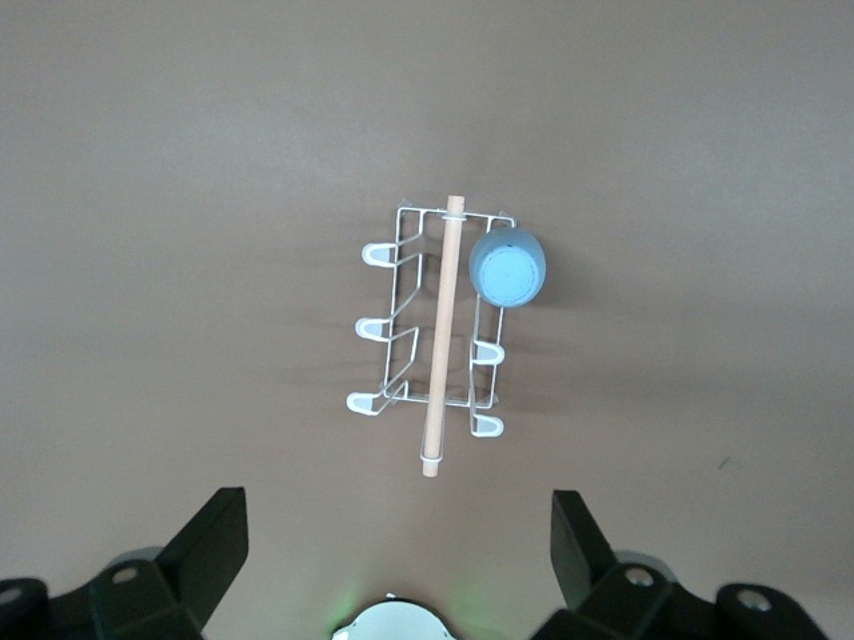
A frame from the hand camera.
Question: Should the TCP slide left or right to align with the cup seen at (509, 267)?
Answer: right

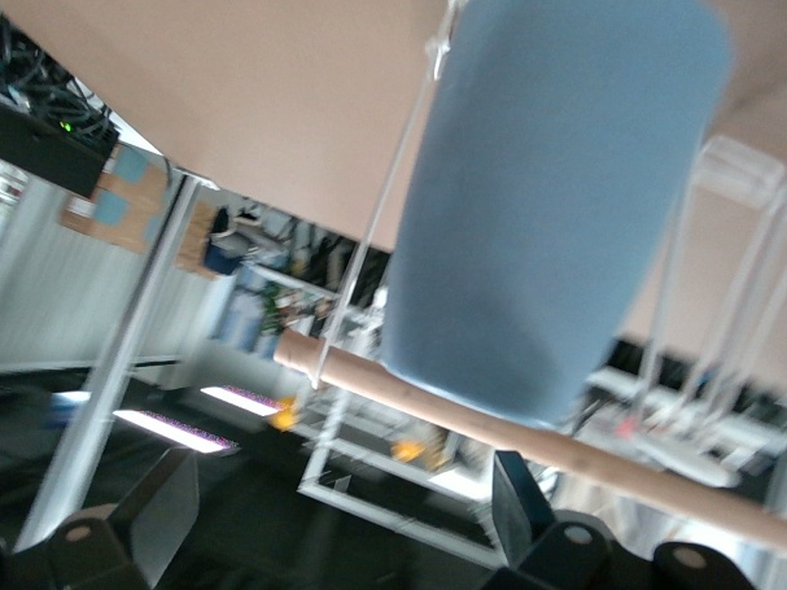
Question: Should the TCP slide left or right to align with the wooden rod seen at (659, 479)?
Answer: right

